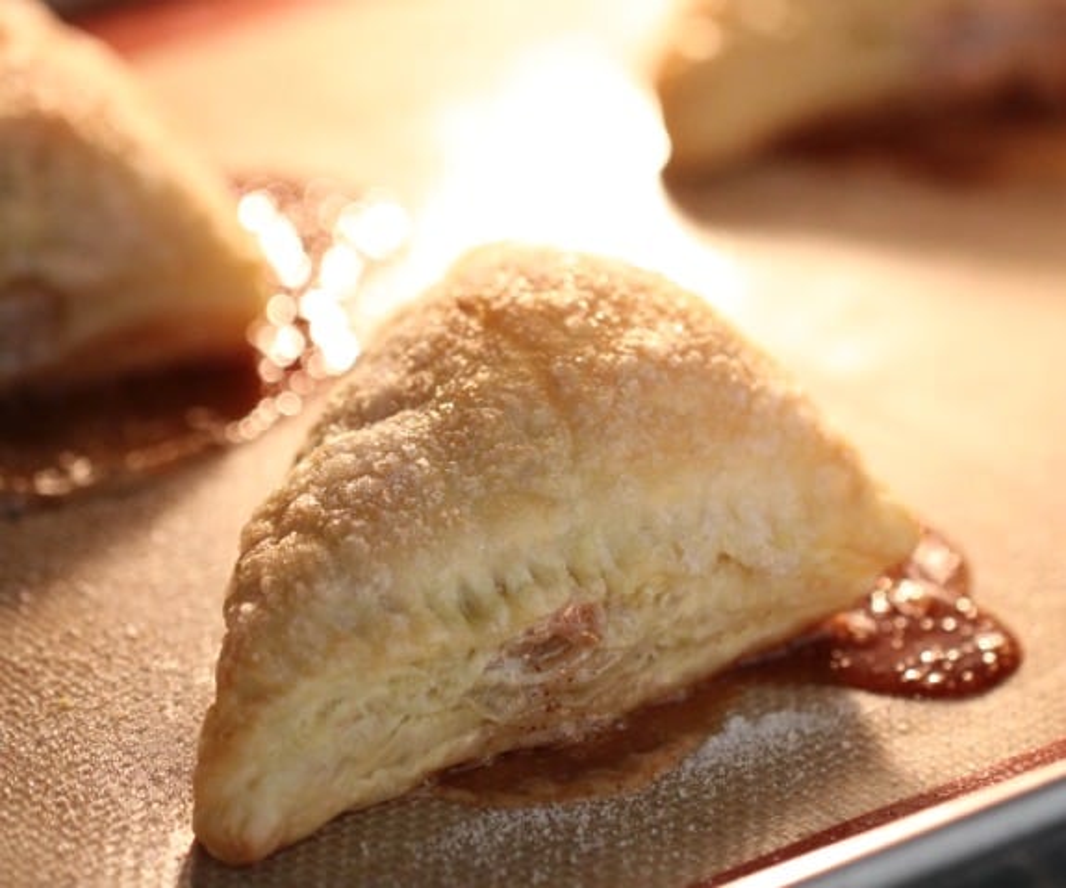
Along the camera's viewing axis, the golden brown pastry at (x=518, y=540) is 14 in out.
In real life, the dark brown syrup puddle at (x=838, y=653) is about 3 in long.
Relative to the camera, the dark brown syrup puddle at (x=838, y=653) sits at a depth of 15 in.
